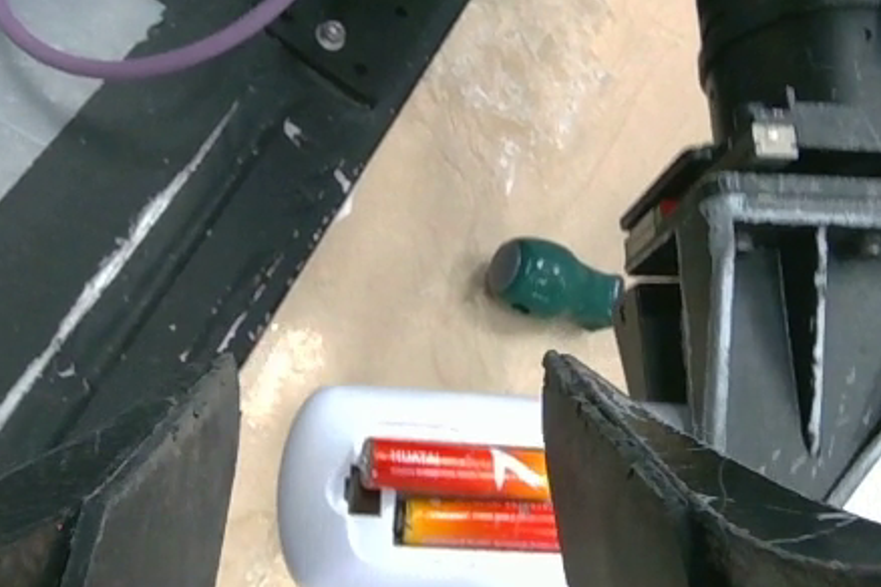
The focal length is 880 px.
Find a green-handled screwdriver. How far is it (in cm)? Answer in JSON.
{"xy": [544, 280], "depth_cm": 36.0}
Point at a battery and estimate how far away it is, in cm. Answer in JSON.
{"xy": [425, 469], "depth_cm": 17.5}
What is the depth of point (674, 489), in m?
0.085
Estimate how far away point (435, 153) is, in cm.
39.8
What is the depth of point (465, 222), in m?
0.392
